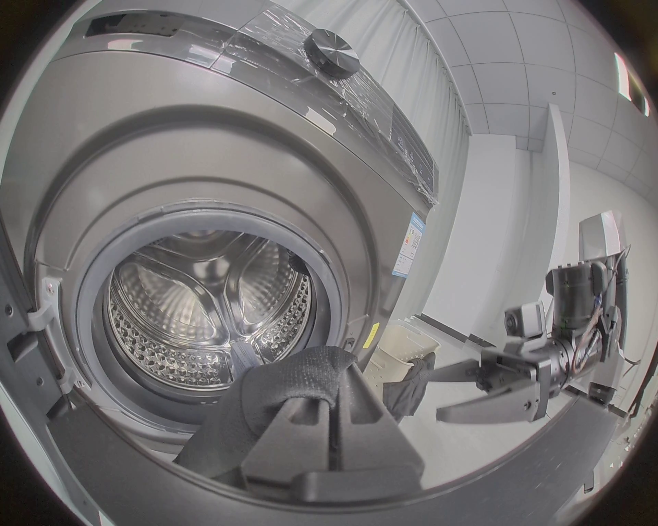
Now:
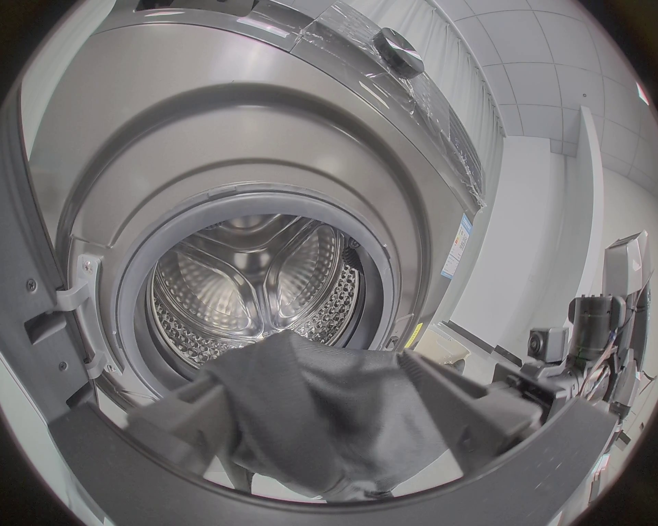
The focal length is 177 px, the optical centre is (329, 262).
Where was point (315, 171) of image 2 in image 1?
[243, 185]
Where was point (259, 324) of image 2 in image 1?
[225, 333]
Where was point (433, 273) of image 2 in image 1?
[382, 274]
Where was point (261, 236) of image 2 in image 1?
[219, 244]
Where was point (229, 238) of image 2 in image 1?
[188, 248]
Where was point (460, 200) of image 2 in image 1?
[408, 200]
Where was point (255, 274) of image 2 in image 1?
[216, 283]
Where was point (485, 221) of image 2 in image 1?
[449, 217]
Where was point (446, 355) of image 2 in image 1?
[417, 349]
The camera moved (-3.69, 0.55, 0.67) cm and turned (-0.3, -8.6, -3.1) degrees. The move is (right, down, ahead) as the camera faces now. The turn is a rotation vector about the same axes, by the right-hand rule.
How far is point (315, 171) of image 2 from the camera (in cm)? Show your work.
Same point in image 1: (243, 185)
Lens distortion: too large to triangulate
Estimated depth ≈ 13.5 cm
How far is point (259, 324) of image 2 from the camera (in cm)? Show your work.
Same point in image 1: (225, 333)
Lens distortion: too large to triangulate
Estimated depth ≈ 48.7 cm
